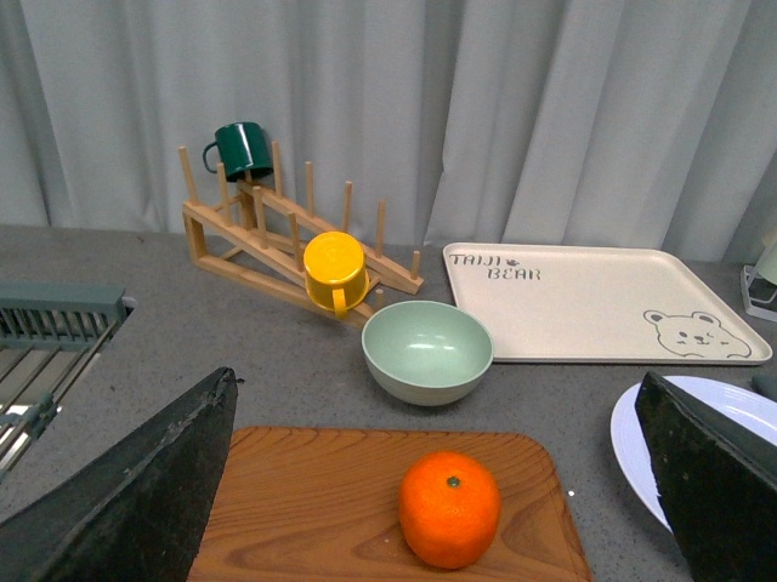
Query: In the gripper's own coordinates, how far up or down is the orange @ (449, 508) from its approach axis? (in centimetres)
Result: 21.4 down
Query: Tell me how much farther the gripper must advance to line up with the orange @ (449, 508). (in centimetres)
Result: 12.8
Query: left/right distance from the fingertips to the orange @ (449, 508)
(in centimetres)
Result: 3.1 right
